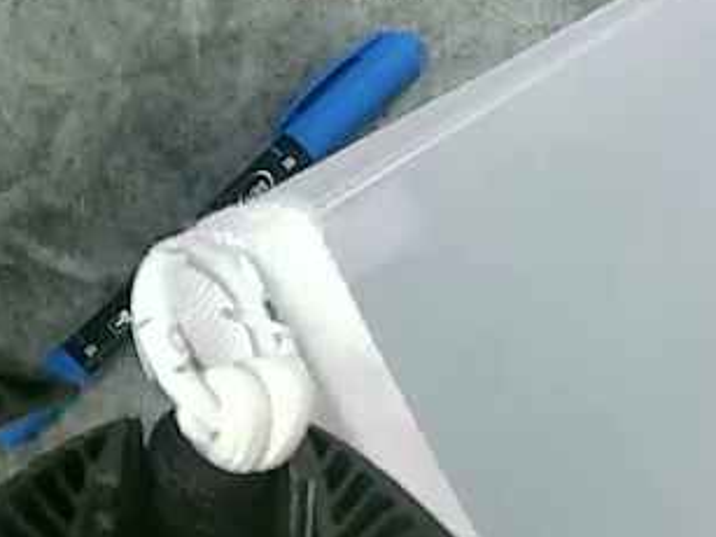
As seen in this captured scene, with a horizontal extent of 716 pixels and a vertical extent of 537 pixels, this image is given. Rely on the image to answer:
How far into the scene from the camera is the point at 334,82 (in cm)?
26.6

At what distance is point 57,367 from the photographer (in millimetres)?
246

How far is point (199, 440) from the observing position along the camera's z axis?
0.122 m

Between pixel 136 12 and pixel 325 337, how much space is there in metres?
0.154

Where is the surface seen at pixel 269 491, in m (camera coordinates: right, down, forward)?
(-0.011, 0.027, 0.126)

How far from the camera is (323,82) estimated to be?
266 millimetres

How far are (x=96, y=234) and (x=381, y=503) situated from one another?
0.158 meters

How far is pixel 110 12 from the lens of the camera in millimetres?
263

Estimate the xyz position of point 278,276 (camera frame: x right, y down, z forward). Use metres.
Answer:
(-0.010, 0.001, 0.134)

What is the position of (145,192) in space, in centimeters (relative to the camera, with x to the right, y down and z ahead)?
(-5.3, -1.9, 26.0)

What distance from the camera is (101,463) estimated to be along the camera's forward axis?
0.398ft

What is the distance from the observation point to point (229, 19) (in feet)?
0.876

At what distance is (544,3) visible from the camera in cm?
28.0

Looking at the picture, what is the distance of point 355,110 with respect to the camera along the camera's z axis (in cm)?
26.1
